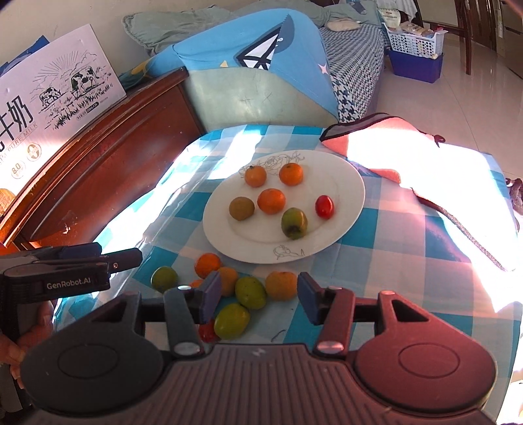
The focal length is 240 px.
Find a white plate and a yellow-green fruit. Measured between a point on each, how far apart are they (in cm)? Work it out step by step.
White plate: at (257, 239), depth ≈ 27.0 cm
Yellow-green fruit: at (231, 322), depth ≈ 19.7 cm
Gap in the image plane ≈ 7.0 cm
Depth gap = 27.0 − 19.7 = 7.3 cm
Total distance = √(gap in the image plane² + depth gap²) = √(7.0² + 7.3²) = 10.1 cm
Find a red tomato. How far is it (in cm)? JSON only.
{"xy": [324, 202], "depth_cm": 25.5}
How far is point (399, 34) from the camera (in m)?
1.024
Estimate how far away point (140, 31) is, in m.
0.539
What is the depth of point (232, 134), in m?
0.496
